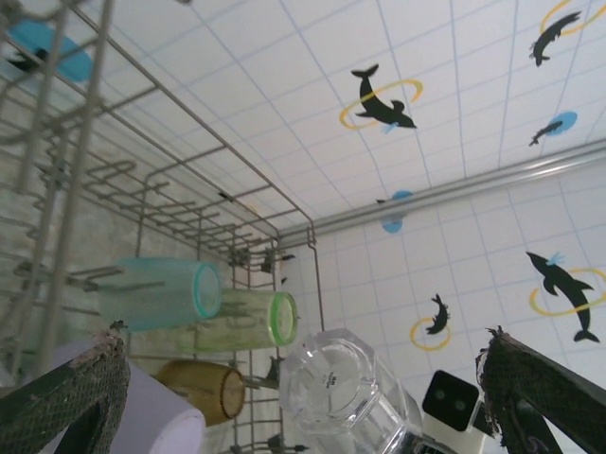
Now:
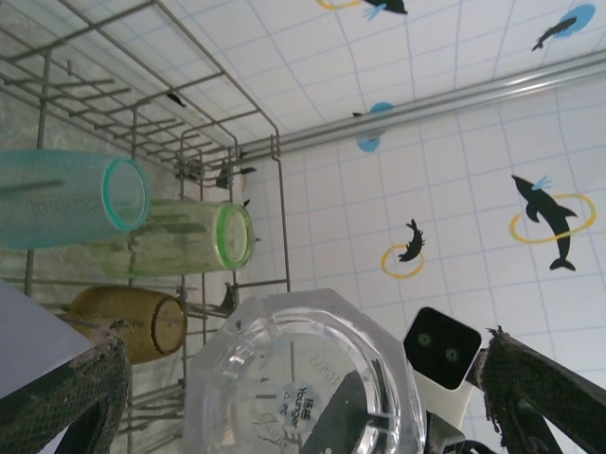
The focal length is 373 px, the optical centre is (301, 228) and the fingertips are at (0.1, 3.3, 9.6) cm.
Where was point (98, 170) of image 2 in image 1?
[190, 274]
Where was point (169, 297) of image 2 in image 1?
[232, 369]
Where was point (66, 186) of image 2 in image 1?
[168, 286]
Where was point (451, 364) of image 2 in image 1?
[459, 412]
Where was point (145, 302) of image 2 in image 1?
[214, 373]
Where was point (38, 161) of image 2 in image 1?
[149, 267]
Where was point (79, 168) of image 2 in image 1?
[177, 273]
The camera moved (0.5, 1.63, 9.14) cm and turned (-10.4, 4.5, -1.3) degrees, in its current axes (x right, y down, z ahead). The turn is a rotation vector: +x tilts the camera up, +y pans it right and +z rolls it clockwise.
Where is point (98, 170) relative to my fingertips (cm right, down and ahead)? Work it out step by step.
Match in image 1: (190, 274)
Lens distortion: small
Corrected for the turn = (190, 274) rotated by (10.4, -4.5, 1.3) degrees = (158, 203)
Disparity in x = 158 - 98 = 60 px
Pixels from centre = 158 - 301 = -143 px
Depth = (focal length * move right - pixels from centre * move ahead) / disparity = (373 * 0.5 - (-143) * 9.14) / 60 = (186.5 - (-1307.02)) / 60 = 1493.52 / 60 = 24.9 cm
Right of the camera ≈ -13.7 cm
Down from the camera ≈ -3.9 cm
Offset = (right, down, depth) - fingertips = (-13.7, -3.9, 24.9) - (0.1, 3.3, 9.6) = (-13.8, -7.2, 15.3) cm
Between the fingers? no
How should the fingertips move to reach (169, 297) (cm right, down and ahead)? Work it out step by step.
Match in image 1: (232, 369)
Lens distortion: small
Corrected for the turn = (232, 369) rotated by (10.4, -4.5, 1.3) degrees = (203, 296)
Disparity in x = 203 - 169 = 34 px
Pixels from centre = 203 - 301 = -98 px
Depth = (focal length * move right - pixels from centre * move ahead) / disparity = (373 * 0.5 - (-98) * 9.14) / 34 = (186.5 - (-895.72)) / 34 = 1082.22 / 34 = 31.8 cm
Right of the camera = (x - centre x) * depth / focal length = (169 - 301) * 31.8 / 373 = -11.3 cm
Down from the camera = (y - centre y) * depth / focal length = (297 - 228) * 31.8 / 373 = 5.9 cm
Offset = (right, down, depth) - fingertips = (-11.3, 5.9, 31.8) - (0.1, 3.3, 9.6) = (-11.4, 2.6, 22.2) cm
Between the fingers? no
